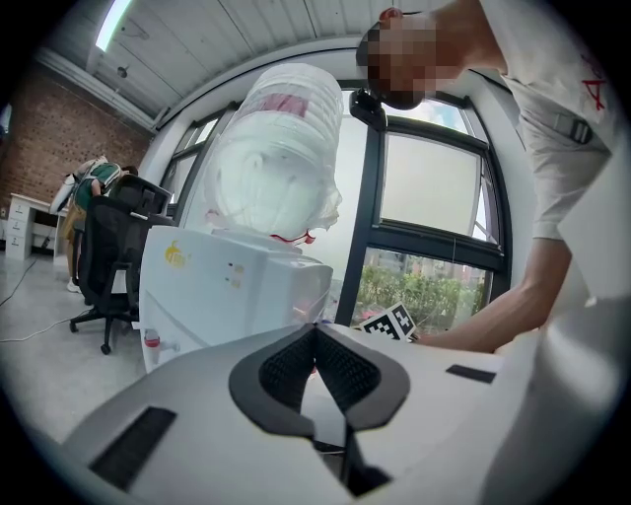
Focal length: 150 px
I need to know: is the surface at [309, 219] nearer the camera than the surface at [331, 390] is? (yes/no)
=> no
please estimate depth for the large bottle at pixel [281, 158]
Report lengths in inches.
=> It's roughly 7.8 inches from the lens.
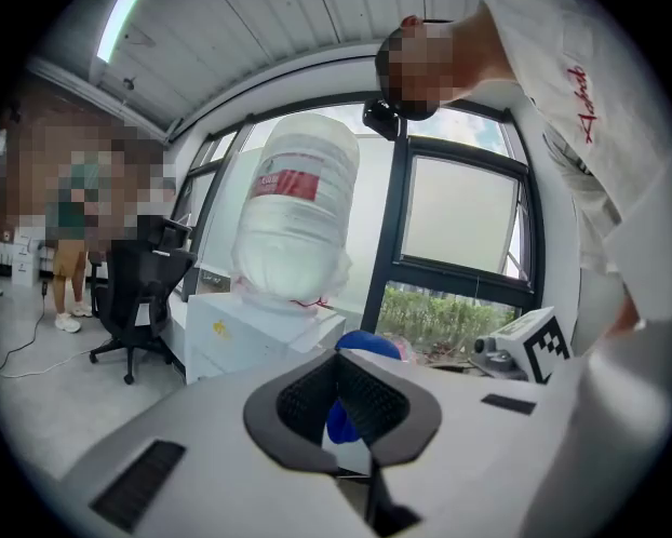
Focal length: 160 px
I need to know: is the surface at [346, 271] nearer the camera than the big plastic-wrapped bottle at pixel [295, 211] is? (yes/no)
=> no
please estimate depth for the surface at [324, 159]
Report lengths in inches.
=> It's roughly 11.8 inches from the lens.
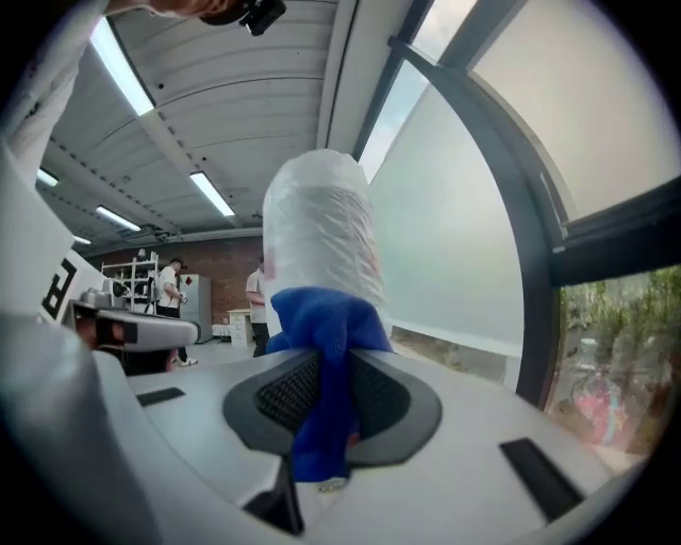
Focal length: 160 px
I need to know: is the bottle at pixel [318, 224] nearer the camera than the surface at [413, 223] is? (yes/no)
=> yes
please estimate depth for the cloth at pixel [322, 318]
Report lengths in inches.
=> It's roughly 3.8 inches from the lens.
